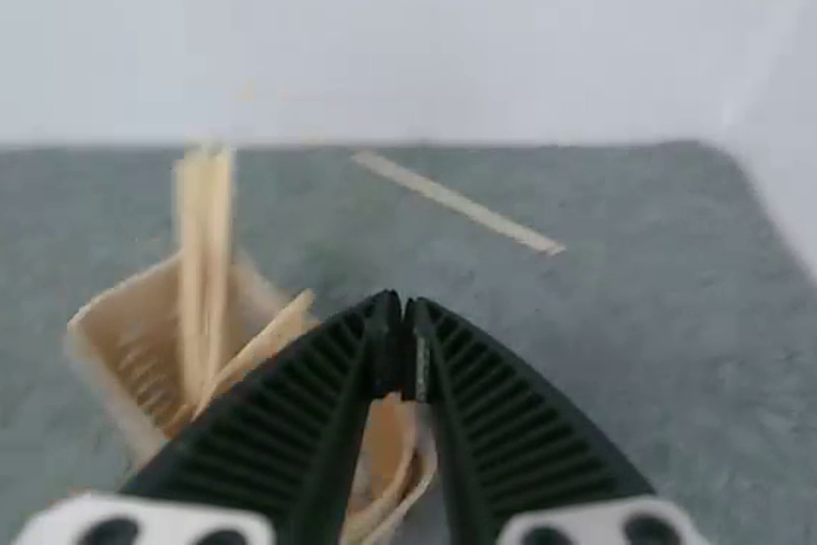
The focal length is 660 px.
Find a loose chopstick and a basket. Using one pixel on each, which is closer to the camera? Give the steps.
Loose chopstick: at (456, 202), depth ≈ 57.3 cm
Basket: at (120, 355), depth ≈ 28.9 cm
Comparison: 28.9 < 57.3
Closer: basket
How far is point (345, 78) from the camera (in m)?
0.543
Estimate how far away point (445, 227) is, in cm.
55.0
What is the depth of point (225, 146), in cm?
56.7
